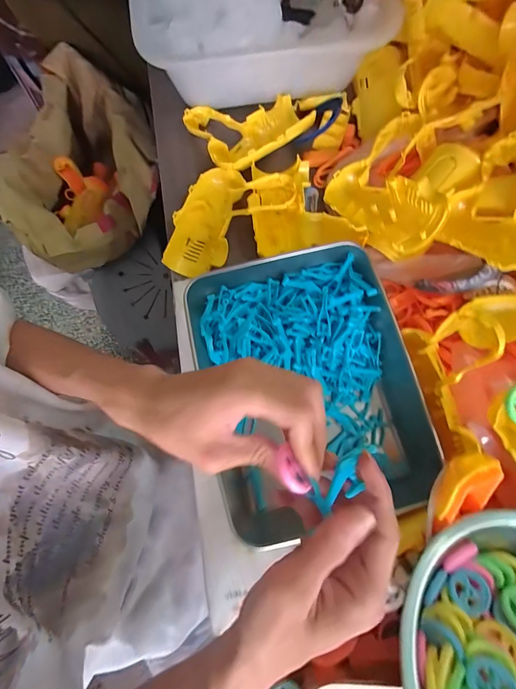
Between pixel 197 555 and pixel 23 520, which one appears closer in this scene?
pixel 23 520

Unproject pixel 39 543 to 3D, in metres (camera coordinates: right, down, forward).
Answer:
(-0.198, 0.180, 0.294)

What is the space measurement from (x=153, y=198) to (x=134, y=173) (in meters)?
0.06

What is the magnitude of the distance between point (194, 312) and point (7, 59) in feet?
2.92

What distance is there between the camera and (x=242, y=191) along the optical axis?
364mm

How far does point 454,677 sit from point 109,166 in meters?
0.97

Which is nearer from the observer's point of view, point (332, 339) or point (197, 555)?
point (332, 339)

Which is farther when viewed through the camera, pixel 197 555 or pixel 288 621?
pixel 197 555

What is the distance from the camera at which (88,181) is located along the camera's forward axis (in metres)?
0.68

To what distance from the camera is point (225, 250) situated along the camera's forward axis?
0.35 metres

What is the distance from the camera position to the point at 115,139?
63.0cm

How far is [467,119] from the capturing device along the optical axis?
1.046 feet

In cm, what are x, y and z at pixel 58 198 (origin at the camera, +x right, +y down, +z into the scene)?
(-44.3, -32.7, 69.2)

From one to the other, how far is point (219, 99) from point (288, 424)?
1.344ft

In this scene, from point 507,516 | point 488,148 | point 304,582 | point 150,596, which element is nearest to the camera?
point 304,582

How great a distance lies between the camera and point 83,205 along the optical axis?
692 millimetres

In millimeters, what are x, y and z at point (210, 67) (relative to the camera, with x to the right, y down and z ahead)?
(-51, -298, 331)

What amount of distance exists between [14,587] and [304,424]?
27.9cm

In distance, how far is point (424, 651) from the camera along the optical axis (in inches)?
9.23

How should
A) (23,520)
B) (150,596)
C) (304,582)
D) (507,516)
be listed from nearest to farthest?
(304,582), (507,516), (23,520), (150,596)

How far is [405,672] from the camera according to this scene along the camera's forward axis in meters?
0.22

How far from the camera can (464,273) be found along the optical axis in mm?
297

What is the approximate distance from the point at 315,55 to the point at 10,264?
1.18 m
